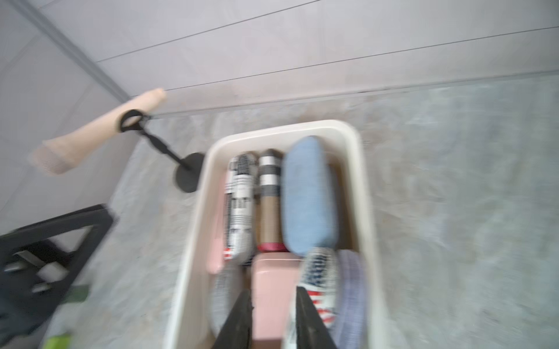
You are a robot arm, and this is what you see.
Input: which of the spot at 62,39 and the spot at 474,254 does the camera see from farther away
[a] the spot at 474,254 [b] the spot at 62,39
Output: [b]
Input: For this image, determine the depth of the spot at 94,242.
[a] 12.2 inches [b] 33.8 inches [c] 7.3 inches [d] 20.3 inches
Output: [c]
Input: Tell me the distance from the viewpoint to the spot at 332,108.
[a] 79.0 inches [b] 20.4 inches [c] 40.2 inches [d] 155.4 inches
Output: [b]
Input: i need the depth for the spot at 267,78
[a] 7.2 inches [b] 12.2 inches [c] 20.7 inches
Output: [c]
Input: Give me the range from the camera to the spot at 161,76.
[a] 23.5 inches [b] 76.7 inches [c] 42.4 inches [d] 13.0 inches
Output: [a]
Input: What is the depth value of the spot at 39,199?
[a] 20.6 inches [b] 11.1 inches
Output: [a]
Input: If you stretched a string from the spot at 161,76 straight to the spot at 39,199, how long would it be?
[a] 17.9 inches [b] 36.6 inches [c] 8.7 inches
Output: [a]
